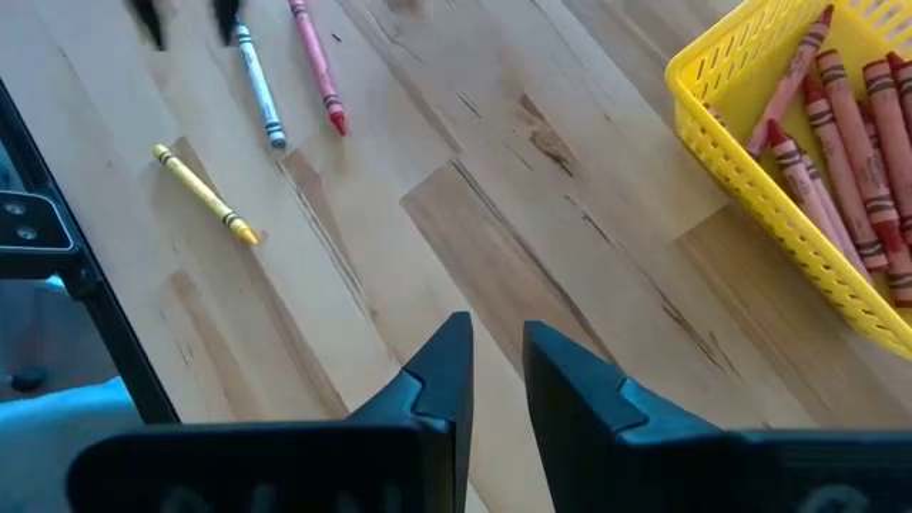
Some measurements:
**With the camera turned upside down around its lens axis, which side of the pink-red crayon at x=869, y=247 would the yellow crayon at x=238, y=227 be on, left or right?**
Right.

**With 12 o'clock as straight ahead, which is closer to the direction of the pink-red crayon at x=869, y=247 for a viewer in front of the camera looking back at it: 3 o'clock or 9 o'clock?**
9 o'clock.

